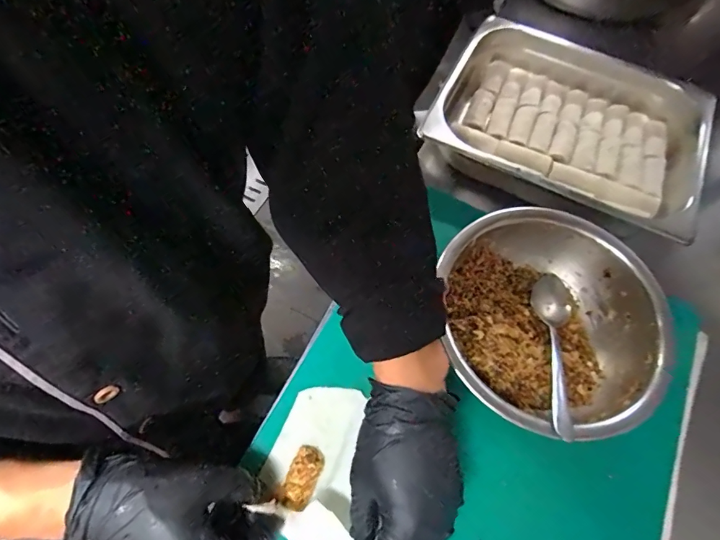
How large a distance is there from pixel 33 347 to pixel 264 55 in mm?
251

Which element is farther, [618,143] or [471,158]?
[618,143]

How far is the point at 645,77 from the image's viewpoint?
593 millimetres

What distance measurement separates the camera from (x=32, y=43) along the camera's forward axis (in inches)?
11.31

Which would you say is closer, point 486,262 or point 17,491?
point 17,491

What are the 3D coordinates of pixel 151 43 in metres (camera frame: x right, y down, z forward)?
(-0.157, -0.171, 0.327)

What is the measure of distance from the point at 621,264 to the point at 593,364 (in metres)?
0.10

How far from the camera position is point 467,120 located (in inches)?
22.88

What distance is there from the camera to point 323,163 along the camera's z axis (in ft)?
1.15

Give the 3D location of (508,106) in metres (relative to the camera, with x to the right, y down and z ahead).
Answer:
(0.204, -0.224, 0.597)

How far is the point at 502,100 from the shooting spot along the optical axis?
23.70 inches

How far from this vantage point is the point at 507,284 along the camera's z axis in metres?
0.45

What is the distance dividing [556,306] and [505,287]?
0.176 ft

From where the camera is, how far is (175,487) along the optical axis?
29.8cm

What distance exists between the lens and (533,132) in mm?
578

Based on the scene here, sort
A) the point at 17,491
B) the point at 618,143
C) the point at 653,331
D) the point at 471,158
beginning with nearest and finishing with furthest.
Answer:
the point at 17,491, the point at 653,331, the point at 471,158, the point at 618,143

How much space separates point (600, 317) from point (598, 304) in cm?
1.3

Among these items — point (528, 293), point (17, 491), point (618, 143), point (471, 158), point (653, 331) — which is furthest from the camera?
point (618, 143)

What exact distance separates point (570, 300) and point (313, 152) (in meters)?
0.32

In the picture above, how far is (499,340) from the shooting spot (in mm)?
420

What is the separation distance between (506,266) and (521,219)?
5.3 cm

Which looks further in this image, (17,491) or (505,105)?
(505,105)

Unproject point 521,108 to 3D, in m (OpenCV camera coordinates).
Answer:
(0.220, -0.221, 0.592)
